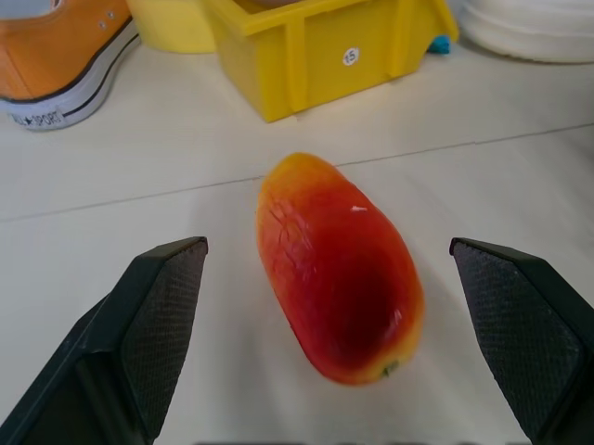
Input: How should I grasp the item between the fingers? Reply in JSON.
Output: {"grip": "across the narrower sides", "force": "gentle", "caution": "smooth and rounded, so it may roll or slip"}
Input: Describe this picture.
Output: A red and yellow mango-like fruit lies on a pale surface between two dark gripper fingers, with a yellow bin and other items behind it.
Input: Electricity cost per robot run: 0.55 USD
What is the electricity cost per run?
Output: 0.55 USD
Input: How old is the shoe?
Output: I can't tell its age from the photo.
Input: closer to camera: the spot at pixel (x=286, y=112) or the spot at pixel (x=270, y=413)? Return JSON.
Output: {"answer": "spot at pixel (x=270, y=413)"}
